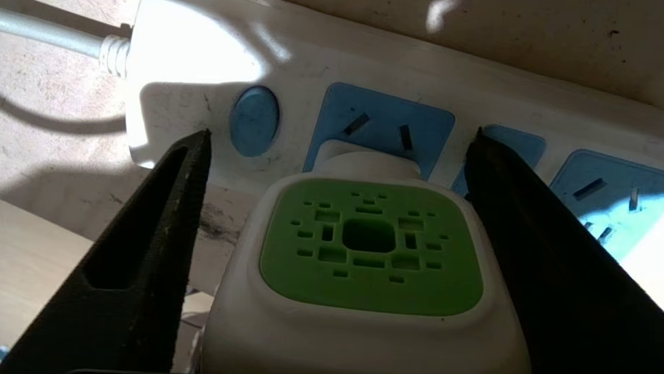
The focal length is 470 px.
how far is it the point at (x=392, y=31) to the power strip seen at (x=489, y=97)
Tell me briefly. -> roughly 3.6 centimetres
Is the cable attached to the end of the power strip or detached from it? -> The cable is attached to the end of the power strip.
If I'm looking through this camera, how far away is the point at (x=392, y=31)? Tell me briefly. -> Maybe 13.9 centimetres.
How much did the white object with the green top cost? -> Can't tell from the photo.
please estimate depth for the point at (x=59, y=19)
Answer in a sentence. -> Its depth is about 14.0 centimetres.
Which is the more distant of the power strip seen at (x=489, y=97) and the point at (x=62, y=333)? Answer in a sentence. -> The power strip seen at (x=489, y=97), it's more distant.
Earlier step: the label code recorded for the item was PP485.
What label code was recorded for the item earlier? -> The label code recorded earlier was PP485.
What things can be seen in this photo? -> There is a white power strip with blue socket panels, a white device with a green patterned top, a pale cable and two black gripper fingers.
